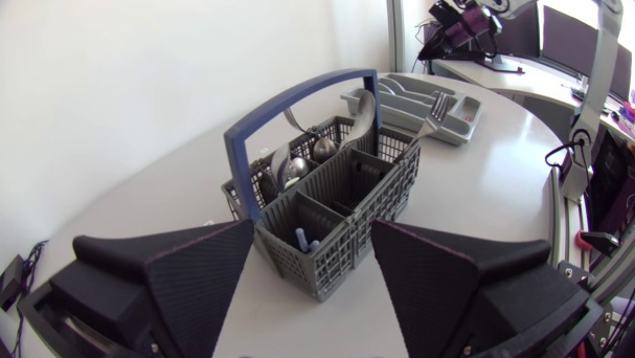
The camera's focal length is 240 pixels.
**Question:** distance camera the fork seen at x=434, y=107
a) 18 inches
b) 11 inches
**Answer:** b) 11 inches

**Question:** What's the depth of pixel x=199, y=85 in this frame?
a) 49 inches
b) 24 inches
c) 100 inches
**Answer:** b) 24 inches

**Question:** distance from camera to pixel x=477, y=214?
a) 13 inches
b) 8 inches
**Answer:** a) 13 inches

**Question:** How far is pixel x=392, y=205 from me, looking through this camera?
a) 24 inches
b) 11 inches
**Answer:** b) 11 inches

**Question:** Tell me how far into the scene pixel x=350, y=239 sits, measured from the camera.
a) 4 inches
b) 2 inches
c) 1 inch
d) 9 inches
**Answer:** d) 9 inches

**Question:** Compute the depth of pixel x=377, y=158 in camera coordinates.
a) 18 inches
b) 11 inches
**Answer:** b) 11 inches

